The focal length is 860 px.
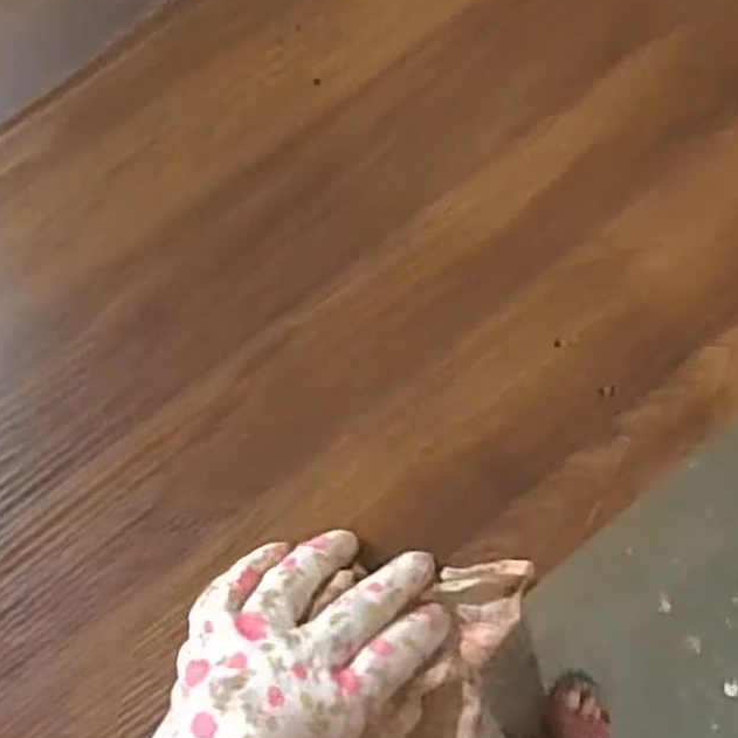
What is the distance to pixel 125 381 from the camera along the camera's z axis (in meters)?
0.417

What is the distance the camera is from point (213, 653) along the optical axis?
0.348 metres

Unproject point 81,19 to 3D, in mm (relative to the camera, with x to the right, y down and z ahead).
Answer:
(-179, -215, 544)

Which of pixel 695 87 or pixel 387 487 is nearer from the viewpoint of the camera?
pixel 387 487

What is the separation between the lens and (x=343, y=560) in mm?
374

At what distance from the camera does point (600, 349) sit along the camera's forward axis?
1.381ft

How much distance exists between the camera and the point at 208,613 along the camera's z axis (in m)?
0.355

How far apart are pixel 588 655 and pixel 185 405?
3.091 feet

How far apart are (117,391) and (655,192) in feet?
0.940

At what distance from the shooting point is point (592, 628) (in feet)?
3.890

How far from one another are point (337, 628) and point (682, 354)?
0.213 m

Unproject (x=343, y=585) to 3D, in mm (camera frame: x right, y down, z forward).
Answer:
(-11, 94, 366)

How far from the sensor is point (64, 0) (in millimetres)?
548

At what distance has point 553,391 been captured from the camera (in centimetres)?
41.7

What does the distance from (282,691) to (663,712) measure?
100.1 centimetres

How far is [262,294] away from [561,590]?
2.986 ft

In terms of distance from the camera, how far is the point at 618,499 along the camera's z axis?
0.398 metres

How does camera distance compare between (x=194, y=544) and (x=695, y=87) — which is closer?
(x=194, y=544)

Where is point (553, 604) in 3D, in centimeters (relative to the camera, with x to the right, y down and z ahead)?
(26.1, 33.5, 119.6)

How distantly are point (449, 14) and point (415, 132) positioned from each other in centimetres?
7.2
